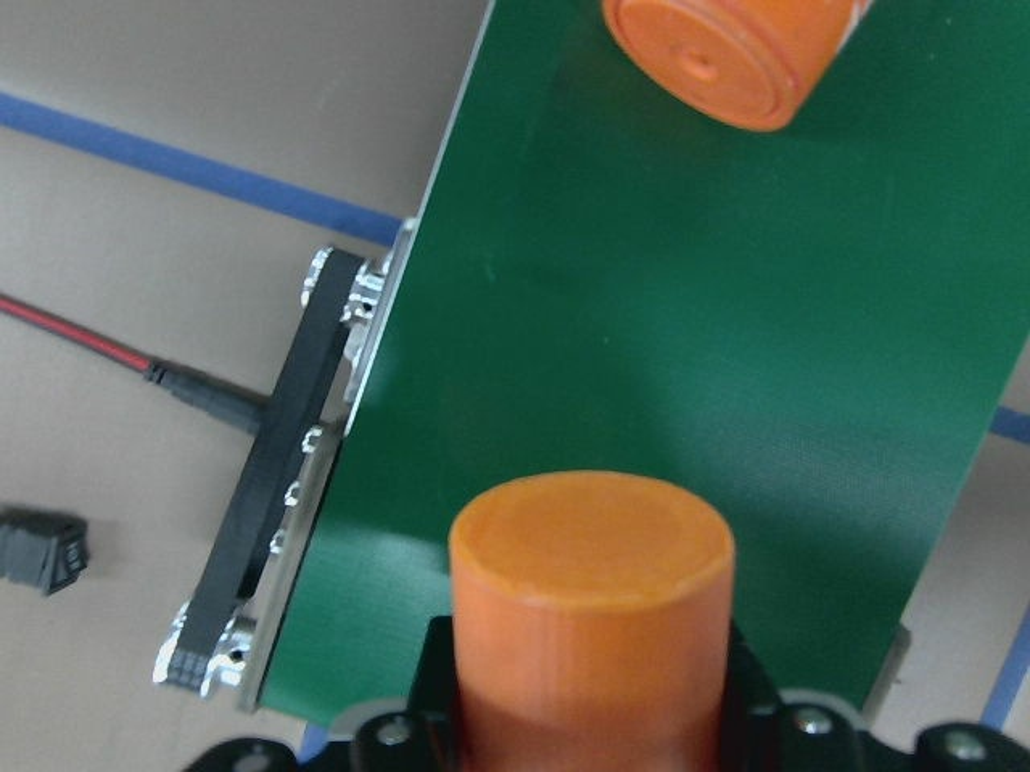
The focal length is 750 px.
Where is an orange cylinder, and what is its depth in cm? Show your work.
Pixel: (591, 578)
Edges: (454, 621), (728, 621)
Size in the image = 728 - 454 = 274 px
Physical size: about 4.9 cm
Depth = focal length * physical size / size in the image = 750 * 4.9 / 274 = 13.4 cm
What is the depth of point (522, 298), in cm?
18.0
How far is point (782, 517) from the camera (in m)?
0.188
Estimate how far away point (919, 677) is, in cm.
27.6
